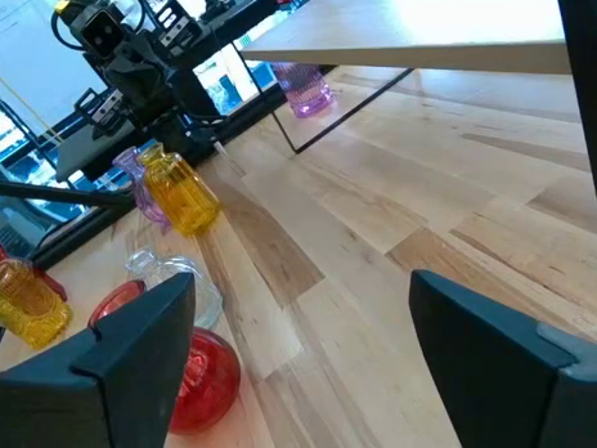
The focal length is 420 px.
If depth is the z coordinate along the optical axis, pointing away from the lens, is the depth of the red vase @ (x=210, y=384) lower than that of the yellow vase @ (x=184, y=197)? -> yes
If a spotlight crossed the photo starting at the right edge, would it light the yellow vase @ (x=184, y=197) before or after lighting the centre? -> after
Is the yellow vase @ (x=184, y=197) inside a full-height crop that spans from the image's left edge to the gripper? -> yes
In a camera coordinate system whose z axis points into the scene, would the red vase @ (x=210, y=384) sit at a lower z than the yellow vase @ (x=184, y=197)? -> yes
